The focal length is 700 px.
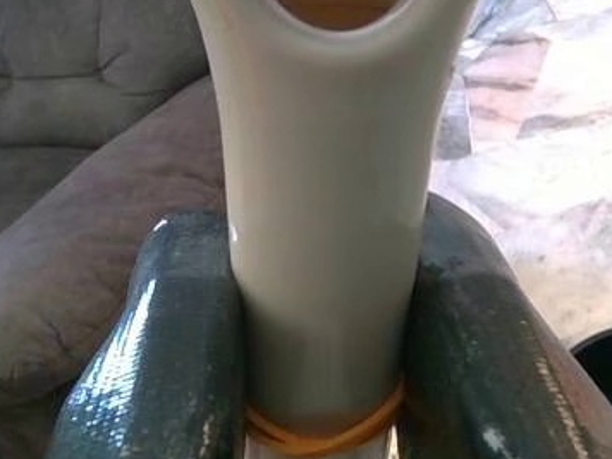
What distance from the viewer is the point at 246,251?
0.072m

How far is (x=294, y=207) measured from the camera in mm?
67

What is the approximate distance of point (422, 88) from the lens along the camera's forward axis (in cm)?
6.3

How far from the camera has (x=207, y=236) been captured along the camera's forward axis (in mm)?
78

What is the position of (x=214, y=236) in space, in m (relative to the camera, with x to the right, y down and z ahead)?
(-0.010, 0.001, 0.078)

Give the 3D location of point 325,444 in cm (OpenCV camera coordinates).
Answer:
(0.2, 2.5, 8.3)

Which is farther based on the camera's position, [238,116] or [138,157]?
[138,157]

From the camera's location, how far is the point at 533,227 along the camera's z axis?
56.80 inches

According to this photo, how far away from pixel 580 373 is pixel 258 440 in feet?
0.126

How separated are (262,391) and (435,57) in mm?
42

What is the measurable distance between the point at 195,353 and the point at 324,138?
0.022 meters

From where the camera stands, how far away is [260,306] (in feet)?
0.244

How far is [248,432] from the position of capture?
0.277ft

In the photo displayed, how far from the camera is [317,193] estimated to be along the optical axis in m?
0.066

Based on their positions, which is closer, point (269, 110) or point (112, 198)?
point (269, 110)

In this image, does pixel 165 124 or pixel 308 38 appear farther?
pixel 165 124

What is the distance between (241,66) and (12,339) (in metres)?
0.644
